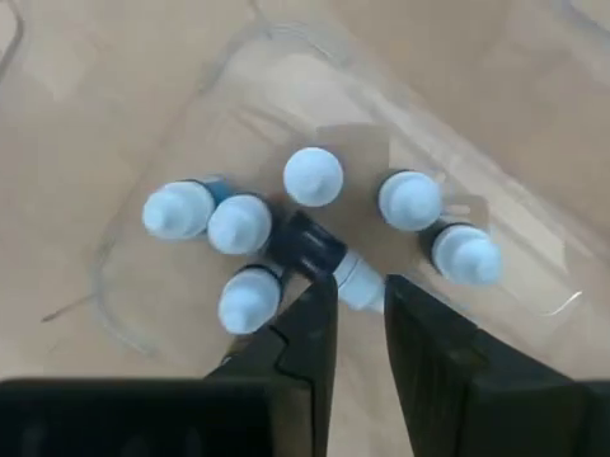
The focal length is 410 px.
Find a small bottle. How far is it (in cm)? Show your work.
Location: (411, 202)
Edges: (409, 170), (409, 231)
Span in the image = 231 − 170 = 61 px
True span ≈ 1.7 cm
Distance = focal length × true span / span in the image = 410 × 1.7 / 61 = 11.4 cm
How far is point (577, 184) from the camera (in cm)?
15.0
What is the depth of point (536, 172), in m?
0.150
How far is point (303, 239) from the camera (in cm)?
13.8
